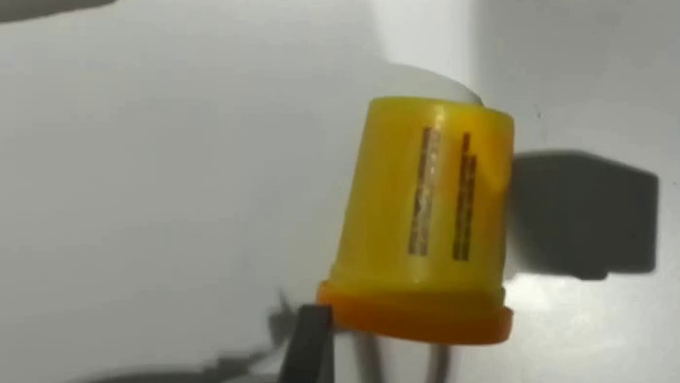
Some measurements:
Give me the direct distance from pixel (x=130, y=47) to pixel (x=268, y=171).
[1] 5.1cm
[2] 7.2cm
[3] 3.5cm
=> 1
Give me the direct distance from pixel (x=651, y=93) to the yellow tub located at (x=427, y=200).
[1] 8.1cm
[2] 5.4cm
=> 1
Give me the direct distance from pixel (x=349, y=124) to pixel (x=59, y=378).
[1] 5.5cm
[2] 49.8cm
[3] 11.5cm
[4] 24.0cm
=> 3
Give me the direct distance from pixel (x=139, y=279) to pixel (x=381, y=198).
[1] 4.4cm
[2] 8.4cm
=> 2
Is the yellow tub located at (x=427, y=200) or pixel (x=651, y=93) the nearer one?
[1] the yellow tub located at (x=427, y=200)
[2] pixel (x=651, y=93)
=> 1
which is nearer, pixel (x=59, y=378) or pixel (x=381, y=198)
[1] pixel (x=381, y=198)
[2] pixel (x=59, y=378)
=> 1
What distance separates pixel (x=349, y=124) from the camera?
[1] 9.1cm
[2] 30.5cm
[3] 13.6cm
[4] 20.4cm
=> 4
